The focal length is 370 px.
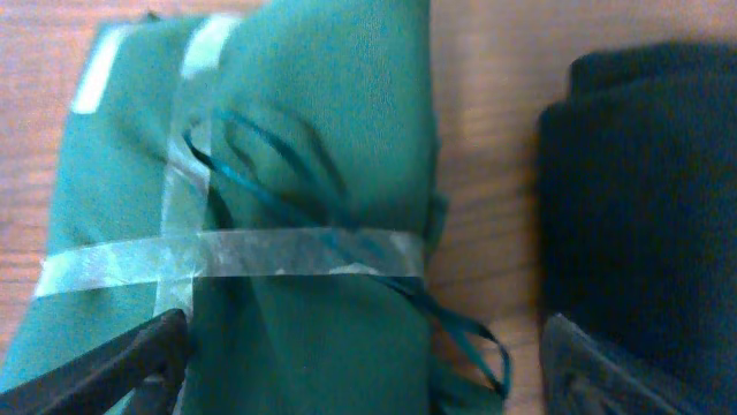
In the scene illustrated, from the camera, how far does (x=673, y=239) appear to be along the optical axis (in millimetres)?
100

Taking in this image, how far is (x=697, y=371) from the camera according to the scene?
0.312ft

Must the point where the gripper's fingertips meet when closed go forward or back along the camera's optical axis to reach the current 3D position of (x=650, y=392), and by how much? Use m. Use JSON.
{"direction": "back", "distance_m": 0.032}

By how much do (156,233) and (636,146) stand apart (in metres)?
0.140

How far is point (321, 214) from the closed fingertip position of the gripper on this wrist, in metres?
0.034

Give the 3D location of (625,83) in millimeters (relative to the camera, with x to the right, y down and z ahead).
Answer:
(79, -37, 113)

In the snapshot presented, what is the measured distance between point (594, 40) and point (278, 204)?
0.141m

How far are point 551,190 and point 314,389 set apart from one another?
3.87 inches

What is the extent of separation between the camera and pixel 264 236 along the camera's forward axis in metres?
0.098

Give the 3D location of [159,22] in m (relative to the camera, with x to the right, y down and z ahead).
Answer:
(-0.068, -0.060, 0.122)

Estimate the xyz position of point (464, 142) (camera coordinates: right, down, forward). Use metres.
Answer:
(0.038, -0.024, 0.144)

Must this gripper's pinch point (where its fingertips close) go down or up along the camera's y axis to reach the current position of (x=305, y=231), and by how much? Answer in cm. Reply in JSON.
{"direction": "up", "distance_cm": 2.8}

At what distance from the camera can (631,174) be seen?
108 mm

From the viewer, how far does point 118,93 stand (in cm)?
11.4

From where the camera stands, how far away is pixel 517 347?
130mm

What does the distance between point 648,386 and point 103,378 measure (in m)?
0.094

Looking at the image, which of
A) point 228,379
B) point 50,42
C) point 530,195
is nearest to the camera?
point 228,379

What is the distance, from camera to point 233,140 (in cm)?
10.2

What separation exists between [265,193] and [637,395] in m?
0.090

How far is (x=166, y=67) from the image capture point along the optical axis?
0.113 metres

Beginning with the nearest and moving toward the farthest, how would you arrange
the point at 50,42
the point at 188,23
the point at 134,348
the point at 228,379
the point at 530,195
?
the point at 134,348 < the point at 228,379 < the point at 188,23 < the point at 530,195 < the point at 50,42

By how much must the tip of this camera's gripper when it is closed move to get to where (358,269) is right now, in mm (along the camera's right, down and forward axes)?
(-1, -19, 0)

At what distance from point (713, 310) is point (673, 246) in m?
0.018

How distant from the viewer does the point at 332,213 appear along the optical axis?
97 millimetres

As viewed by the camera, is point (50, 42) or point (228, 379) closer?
point (228, 379)

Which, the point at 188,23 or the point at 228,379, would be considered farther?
the point at 188,23
